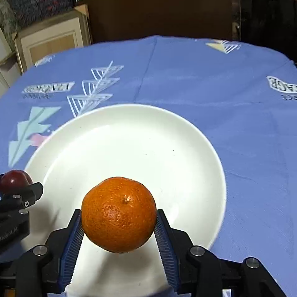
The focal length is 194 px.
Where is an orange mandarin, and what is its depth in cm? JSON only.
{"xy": [119, 214], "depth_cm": 9.8}
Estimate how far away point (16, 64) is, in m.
1.238
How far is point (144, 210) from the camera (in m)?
0.102
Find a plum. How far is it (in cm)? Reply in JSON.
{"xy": [15, 181], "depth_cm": 16.9}
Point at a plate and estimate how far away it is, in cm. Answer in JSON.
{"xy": [134, 146], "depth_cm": 26.7}
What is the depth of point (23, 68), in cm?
121.8
